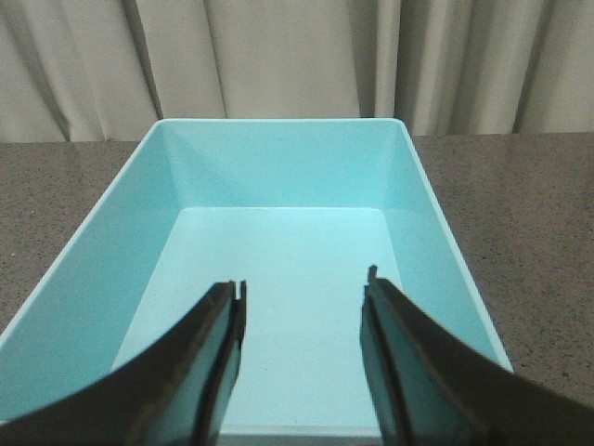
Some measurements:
Operator: Who's closer to the camera, point 441,308 or point 370,143?
Robot: Point 441,308
Operator: Depth of point 62,34 from the viewer, in millimeters?
Robot: Approximately 559 mm
Operator: How much distance lies between point 449,383 and point 370,143, point to point, in millimeters?
Robot: Approximately 387 mm
